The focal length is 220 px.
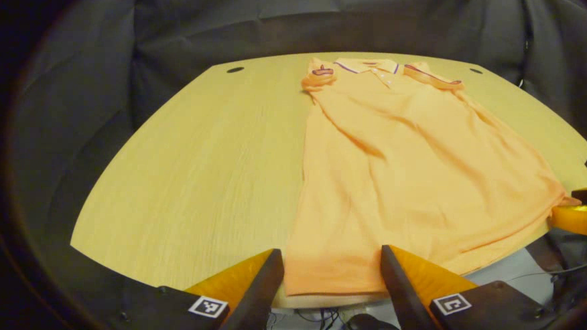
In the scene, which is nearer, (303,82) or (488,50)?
(303,82)

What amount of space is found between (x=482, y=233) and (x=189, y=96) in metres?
0.63

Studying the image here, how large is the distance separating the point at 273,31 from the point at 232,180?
70.5cm

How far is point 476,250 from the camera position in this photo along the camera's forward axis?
12.5 cm

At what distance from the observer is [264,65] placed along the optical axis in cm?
61.5

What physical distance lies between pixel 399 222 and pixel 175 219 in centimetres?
22.6

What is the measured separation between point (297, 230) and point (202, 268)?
9.8 centimetres

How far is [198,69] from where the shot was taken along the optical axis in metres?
0.77

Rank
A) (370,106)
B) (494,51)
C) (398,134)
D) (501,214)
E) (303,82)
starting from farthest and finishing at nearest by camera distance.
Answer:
1. (494,51)
2. (303,82)
3. (370,106)
4. (398,134)
5. (501,214)

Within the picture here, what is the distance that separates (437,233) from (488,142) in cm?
20.6

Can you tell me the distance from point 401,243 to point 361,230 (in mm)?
37

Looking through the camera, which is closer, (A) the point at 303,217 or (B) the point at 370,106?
(A) the point at 303,217

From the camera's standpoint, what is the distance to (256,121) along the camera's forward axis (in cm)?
33.3

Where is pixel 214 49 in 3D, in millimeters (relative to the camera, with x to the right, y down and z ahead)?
(-341, -516, 706)

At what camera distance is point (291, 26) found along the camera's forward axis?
2.069 feet

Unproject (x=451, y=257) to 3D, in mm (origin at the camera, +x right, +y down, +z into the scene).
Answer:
(129, 93, 129)

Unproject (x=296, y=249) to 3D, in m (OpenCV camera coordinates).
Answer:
(0.000, 0.079, 0.165)

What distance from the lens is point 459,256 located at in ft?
0.42

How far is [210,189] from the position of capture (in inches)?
9.17

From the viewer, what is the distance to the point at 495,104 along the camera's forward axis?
306mm

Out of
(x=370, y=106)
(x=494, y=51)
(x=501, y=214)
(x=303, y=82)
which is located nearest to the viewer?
(x=501, y=214)

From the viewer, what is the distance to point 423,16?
0.51 meters

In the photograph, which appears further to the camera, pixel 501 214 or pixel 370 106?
pixel 370 106
